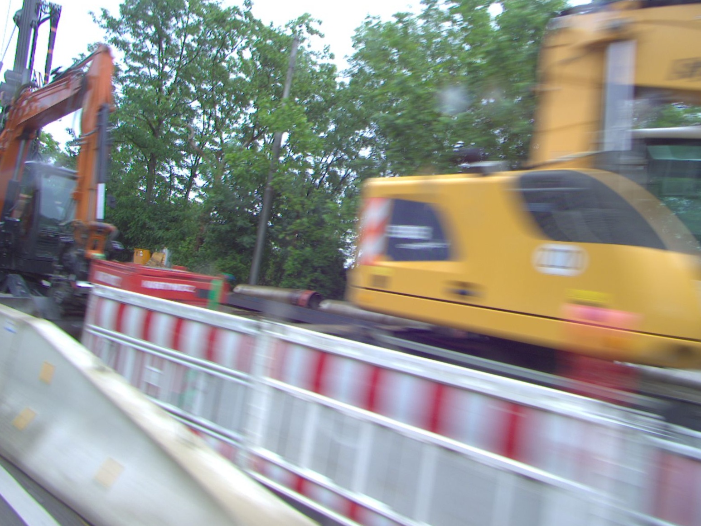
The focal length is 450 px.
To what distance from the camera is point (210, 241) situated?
19.4 m

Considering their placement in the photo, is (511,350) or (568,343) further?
(511,350)

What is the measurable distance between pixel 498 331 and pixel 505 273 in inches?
15.0

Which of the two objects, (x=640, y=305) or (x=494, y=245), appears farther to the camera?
(x=494, y=245)

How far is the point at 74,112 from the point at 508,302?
6127 mm

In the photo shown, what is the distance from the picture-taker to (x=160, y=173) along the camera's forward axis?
92.7ft

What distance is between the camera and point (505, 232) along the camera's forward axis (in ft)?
9.80

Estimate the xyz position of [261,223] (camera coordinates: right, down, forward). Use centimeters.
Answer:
(-342, -145, 1768)

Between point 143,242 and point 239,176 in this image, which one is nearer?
point 239,176

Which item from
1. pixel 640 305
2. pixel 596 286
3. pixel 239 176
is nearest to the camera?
pixel 640 305

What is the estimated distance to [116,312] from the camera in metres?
4.03

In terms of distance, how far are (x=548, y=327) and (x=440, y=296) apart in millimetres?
812

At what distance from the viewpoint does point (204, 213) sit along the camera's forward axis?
58.0 feet

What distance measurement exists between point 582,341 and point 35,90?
8.41 meters

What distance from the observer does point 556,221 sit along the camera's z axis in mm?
2914

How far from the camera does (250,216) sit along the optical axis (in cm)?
1769

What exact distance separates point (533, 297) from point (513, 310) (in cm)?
16

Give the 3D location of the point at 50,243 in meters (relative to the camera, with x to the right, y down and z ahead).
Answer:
(-5.54, -0.34, 8.65)

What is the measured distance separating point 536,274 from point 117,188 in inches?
917

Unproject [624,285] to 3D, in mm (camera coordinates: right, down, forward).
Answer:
(1582, 124, 2481)

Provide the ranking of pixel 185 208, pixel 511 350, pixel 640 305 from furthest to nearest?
pixel 185 208 → pixel 511 350 → pixel 640 305

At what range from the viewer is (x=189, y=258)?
770 inches

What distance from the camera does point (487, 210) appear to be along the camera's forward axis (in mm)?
3101
